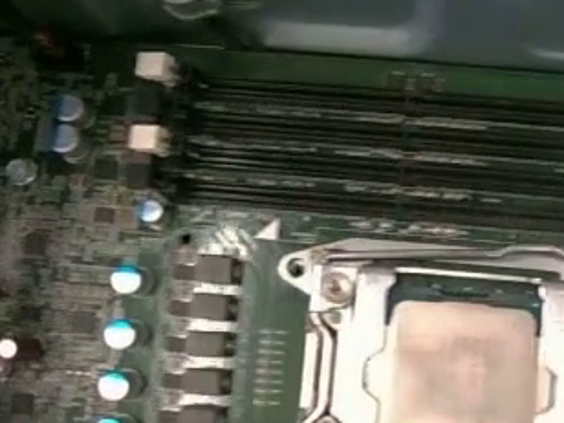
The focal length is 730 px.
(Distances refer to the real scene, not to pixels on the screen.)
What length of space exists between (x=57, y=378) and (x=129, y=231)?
0.045 meters

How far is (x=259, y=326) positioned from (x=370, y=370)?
3.4 cm

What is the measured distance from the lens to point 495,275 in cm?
19.1

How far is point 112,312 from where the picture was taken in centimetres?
21.0

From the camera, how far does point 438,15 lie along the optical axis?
0.621 feet

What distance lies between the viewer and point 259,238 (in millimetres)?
208

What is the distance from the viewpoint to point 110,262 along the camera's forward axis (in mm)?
214

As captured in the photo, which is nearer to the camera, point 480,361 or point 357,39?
point 480,361

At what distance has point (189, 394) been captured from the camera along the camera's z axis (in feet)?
0.660

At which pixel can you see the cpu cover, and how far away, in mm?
[337,383], 191 mm

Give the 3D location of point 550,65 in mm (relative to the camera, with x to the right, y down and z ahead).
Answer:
(76, -42, 202)

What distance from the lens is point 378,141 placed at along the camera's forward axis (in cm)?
20.6

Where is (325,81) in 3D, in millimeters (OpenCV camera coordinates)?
(13, -37, 214)

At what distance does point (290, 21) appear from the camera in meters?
0.211

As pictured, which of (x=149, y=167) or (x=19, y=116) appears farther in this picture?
(x=19, y=116)

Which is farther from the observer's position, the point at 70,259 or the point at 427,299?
the point at 70,259

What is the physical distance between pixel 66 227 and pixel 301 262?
67mm

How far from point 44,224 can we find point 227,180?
0.177 ft
